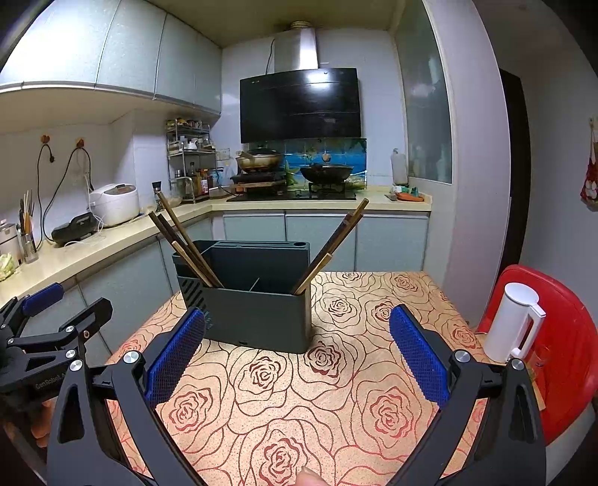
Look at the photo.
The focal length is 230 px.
Estimate how far pixel x=251, y=276 lies from pixel x=422, y=190 in the physical scene. Round it.
=> approximately 117 cm
Estimate how far pixel x=241, y=221 lies from pixel x=302, y=331 in the physical scene. Round it.
=> approximately 101 cm
Estimate how far pixel x=331, y=60 lies from pixel x=467, y=119 in the physical scene. Round it.
=> approximately 119 cm
Compute the depth of pixel x=331, y=60 in camera coordinates. Round it.
=> approximately 130 cm
How far off is pixel x=467, y=119 from whoever took this picture? Round it.
=> approximately 61 cm
Looking at this photo, what's the depth of pixel x=178, y=267? Round it.
=> approximately 34 cm
Which is closest to the camera between pixel x=422, y=190 and pixel x=302, y=331?
=> pixel x=302, y=331
